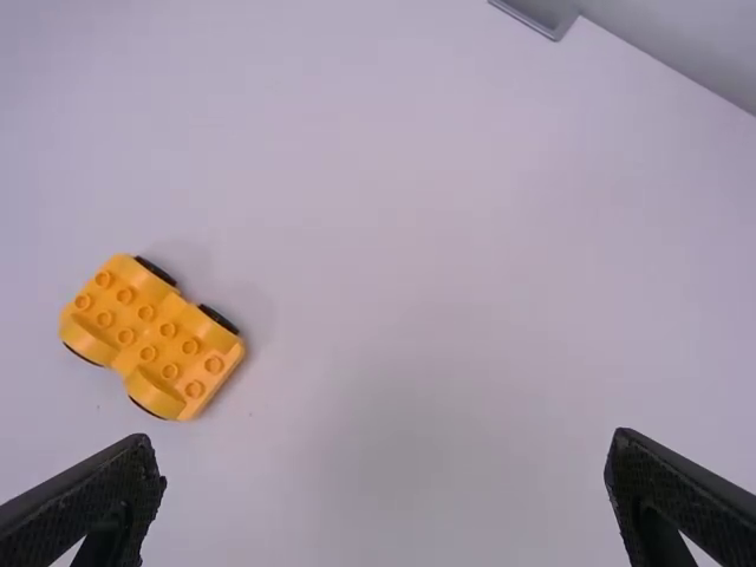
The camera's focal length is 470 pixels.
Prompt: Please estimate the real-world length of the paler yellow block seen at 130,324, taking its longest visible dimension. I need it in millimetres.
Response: around 95 mm

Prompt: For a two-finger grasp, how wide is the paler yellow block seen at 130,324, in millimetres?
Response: That'd be about 51 mm.

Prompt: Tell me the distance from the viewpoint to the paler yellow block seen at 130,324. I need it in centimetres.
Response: It's 25.2 cm away.

